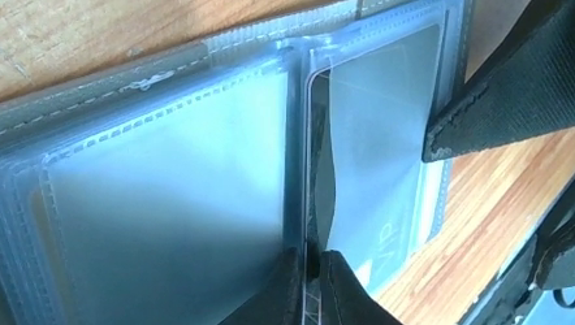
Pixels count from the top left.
In this image, the depth of the surface at [34, 263] is roughly 9.6 centimeters.
Going straight from the surface at [491, 112] to the surface at [297, 83] covers 7.7 centimeters.
The z-distance from the camera to the surface at [142, 65] is 10.0 centimeters.
Ranking the surface at [26, 281] and the surface at [496, 164] by depth, the farther comes out as the surface at [496, 164].
The distance of the surface at [142, 65] from the surface at [34, 263] is about 3.8 centimeters.
The real-world distance between the surface at [129, 308] and the surface at [26, 281] is approximately 2.2 centimeters.
The image puts the surface at [297, 83] at a depth of 12.6 centimeters.
The depth of the surface at [129, 308] is 11.2 centimeters.
